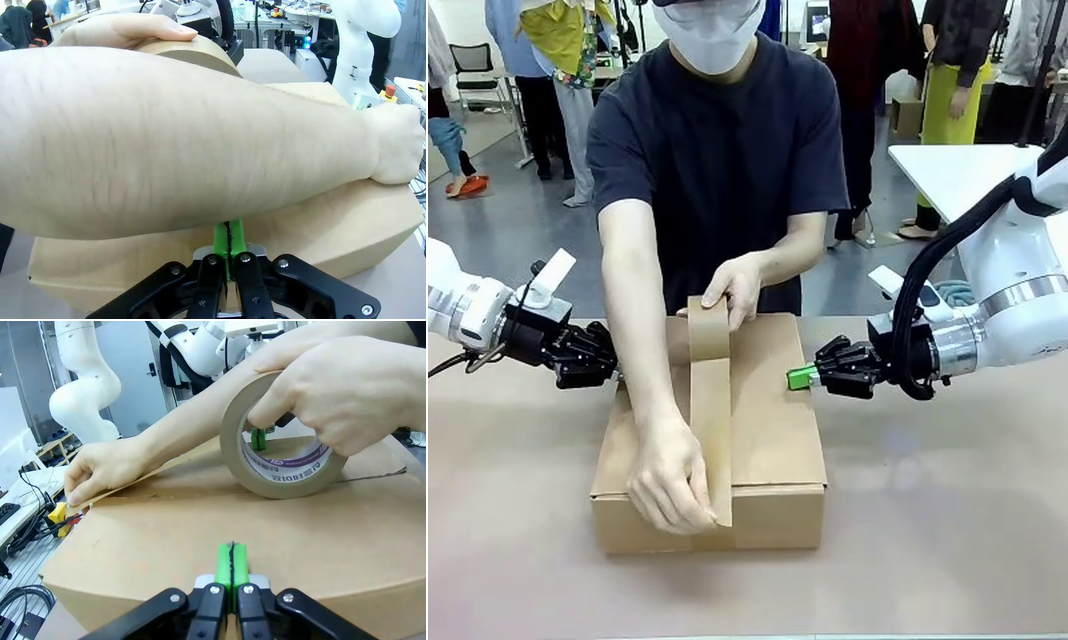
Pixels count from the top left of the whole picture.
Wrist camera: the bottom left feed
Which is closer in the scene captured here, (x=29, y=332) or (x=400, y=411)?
(x=400, y=411)

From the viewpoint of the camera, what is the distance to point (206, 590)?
10.5 centimetres

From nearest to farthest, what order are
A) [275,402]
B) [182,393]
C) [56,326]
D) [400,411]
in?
[400,411], [275,402], [56,326], [182,393]

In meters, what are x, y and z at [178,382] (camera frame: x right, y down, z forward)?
(-0.490, -1.424, 3.552)

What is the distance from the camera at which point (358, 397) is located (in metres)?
0.144

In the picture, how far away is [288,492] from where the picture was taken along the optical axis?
0.221 meters

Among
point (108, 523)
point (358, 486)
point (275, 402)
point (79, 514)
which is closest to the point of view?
point (275, 402)

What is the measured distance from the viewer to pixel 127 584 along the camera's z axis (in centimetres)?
16.8

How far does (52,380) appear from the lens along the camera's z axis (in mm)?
2894

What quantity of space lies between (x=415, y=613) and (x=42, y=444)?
3.519 metres

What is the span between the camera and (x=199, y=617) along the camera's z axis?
0.087 meters

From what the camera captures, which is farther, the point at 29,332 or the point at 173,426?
the point at 29,332

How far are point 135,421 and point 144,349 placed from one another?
1.127 m

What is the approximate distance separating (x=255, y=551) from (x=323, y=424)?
10.1 cm

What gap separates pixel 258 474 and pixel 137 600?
0.459ft

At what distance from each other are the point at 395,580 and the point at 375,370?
0.134 meters

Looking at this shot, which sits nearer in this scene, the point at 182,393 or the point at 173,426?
the point at 173,426

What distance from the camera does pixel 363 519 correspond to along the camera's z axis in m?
0.177

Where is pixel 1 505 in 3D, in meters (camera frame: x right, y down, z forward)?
(-0.918, 0.103, 0.851)

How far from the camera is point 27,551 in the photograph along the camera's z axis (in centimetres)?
64.2

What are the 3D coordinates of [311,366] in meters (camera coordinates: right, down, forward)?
(0.066, -0.078, 0.156)

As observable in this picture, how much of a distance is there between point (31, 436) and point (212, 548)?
129.5 centimetres

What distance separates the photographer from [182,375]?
138.92 inches
